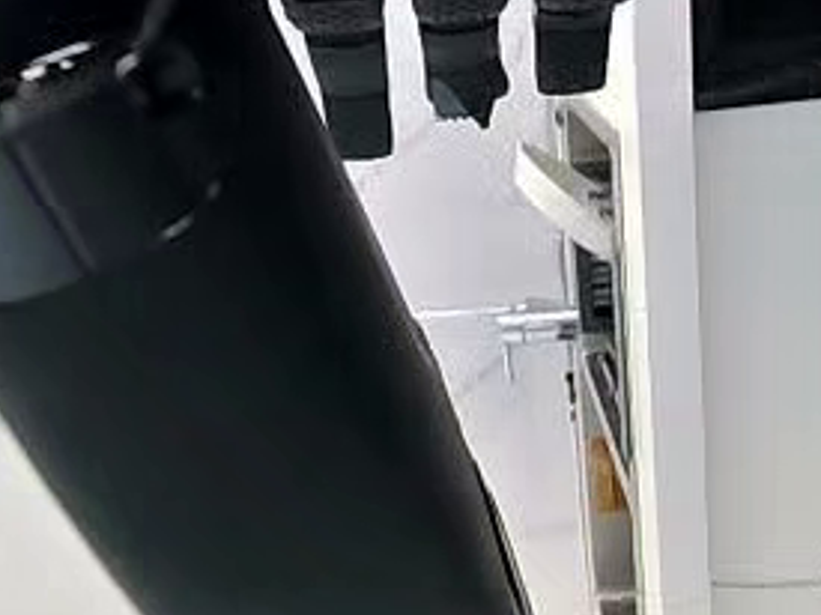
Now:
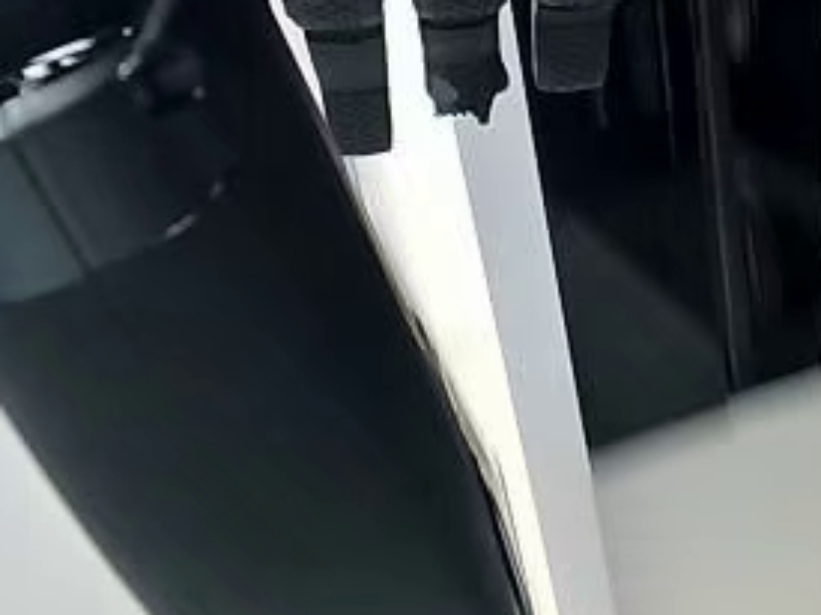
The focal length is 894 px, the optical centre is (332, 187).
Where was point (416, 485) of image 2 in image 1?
on the gripper
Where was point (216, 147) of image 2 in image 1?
on the gripper
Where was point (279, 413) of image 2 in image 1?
on the gripper
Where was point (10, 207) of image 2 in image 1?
on the gripper
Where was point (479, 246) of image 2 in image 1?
out of view
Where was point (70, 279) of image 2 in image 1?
on the gripper
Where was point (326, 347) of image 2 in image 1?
on the gripper
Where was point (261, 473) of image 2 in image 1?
on the gripper
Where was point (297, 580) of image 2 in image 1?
on the gripper
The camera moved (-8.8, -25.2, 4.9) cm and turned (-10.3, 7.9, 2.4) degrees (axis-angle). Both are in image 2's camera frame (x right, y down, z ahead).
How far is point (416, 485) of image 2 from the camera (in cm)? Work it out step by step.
In image 1: it moves with the camera, so can't triangulate
Estimated depth: about 7.9 cm
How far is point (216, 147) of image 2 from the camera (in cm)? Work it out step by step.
In image 1: it moves with the camera, so can't triangulate
Estimated depth: about 6.3 cm
